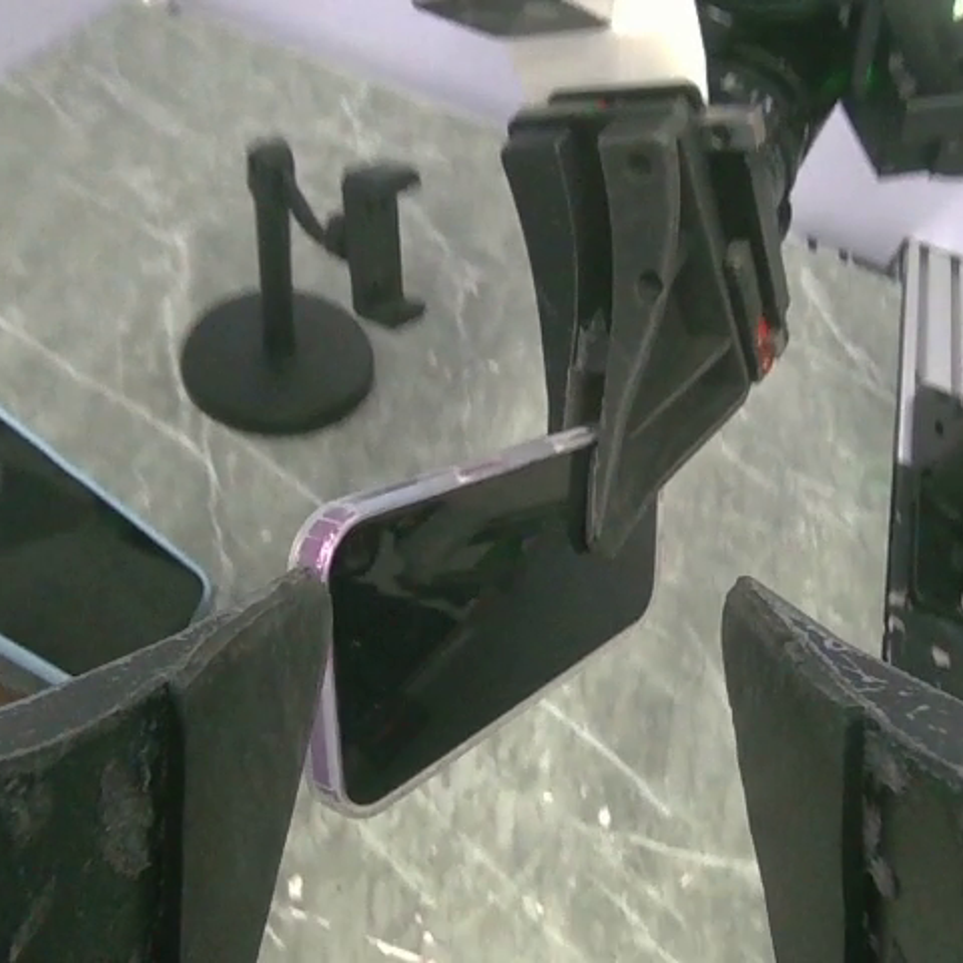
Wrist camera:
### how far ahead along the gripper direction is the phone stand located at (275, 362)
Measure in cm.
about 29.9 centimeters

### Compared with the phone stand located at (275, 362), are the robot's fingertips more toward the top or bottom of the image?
bottom

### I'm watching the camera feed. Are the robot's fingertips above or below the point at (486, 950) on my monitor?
above

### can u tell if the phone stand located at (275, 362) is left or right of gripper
left

